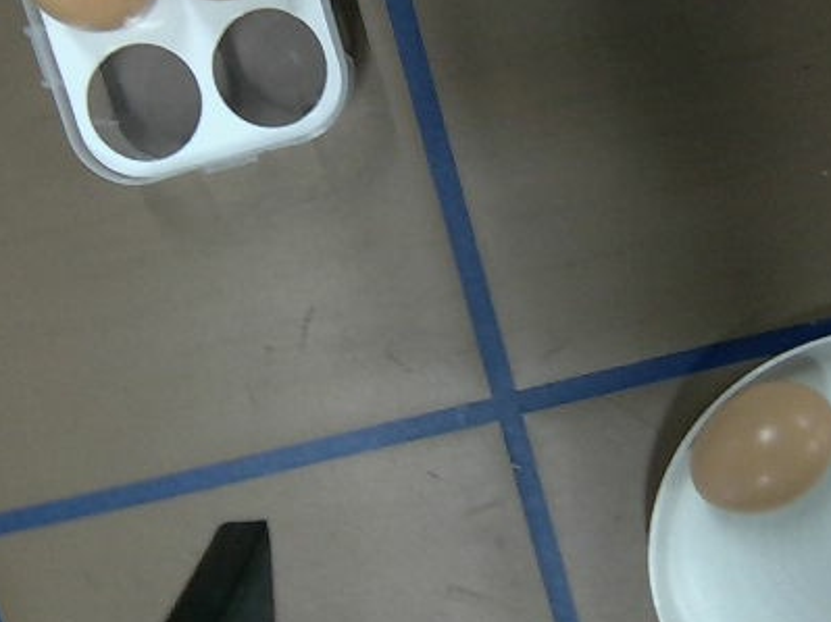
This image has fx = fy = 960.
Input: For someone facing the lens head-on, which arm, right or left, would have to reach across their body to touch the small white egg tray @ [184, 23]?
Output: left
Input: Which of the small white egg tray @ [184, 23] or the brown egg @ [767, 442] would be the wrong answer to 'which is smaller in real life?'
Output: the small white egg tray
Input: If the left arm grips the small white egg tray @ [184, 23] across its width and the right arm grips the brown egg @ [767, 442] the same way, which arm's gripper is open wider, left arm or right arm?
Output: left arm
